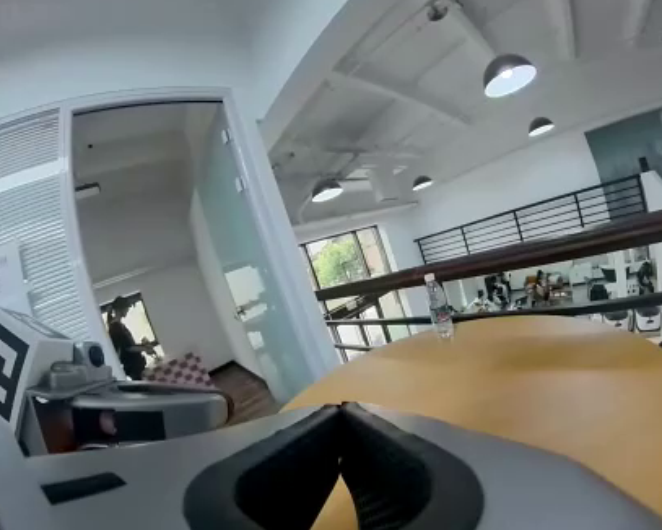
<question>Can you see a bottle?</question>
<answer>Yes</answer>
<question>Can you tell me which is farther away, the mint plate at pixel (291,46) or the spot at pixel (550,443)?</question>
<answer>No mint plate in this image</answer>
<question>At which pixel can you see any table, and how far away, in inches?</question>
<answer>(558,390), 12.9in</answer>
